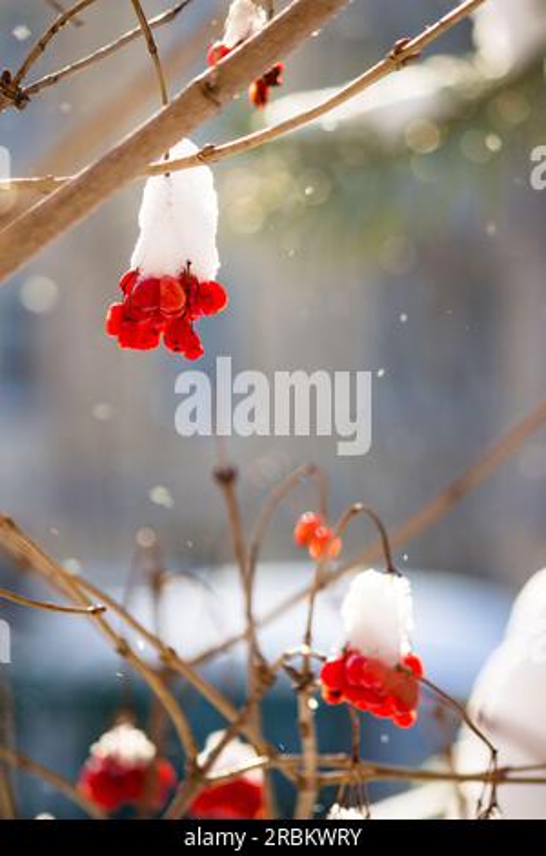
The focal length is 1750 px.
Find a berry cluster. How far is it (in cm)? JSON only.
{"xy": [164, 312], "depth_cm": 63.3}
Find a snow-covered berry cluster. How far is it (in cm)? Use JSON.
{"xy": [171, 264], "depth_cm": 64.3}
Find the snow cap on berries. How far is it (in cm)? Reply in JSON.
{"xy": [179, 223], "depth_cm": 65.2}
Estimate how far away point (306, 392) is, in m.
0.874
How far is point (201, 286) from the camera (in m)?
0.642
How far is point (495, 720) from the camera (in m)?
0.858
